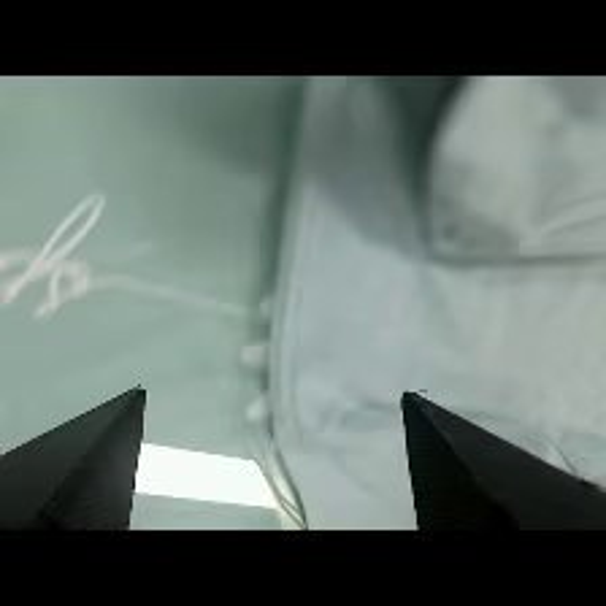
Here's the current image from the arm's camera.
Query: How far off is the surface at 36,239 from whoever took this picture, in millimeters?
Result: around 210 millimeters
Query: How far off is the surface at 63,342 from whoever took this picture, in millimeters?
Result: around 225 millimeters
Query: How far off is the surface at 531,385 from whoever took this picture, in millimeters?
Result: around 356 millimeters
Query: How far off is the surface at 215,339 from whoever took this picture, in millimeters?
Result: around 254 millimeters
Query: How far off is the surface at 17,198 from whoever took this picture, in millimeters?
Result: around 204 millimeters
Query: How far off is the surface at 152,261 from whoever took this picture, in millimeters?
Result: around 230 millimeters
